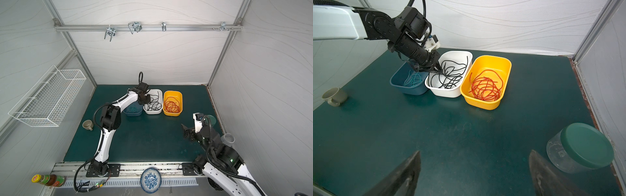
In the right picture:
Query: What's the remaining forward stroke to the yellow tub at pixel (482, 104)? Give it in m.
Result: About 0.264 metres
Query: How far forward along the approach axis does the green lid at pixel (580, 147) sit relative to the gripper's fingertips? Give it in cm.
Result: About 8.7 centimetres
